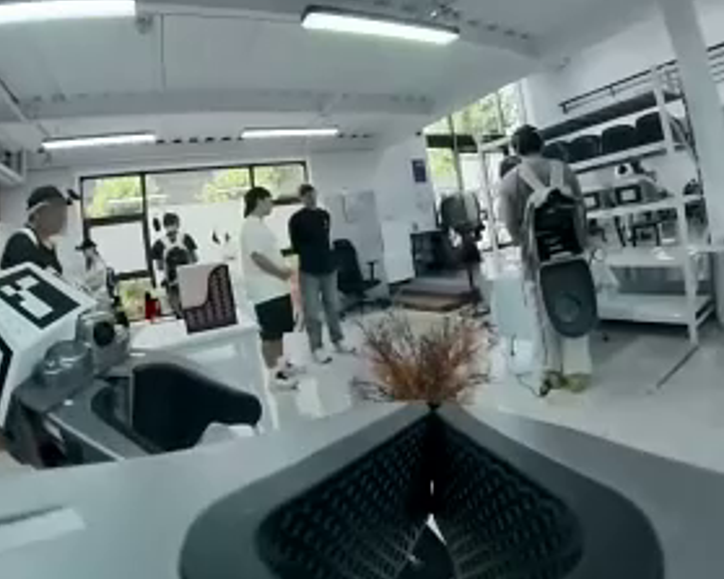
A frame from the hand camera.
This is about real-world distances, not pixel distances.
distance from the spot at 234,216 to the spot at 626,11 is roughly 5.58 m
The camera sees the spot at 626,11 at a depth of 2.32 m.
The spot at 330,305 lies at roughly 3.86 m from the camera.
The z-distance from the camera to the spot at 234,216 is 5.83 m.
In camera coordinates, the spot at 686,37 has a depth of 1.99 m.
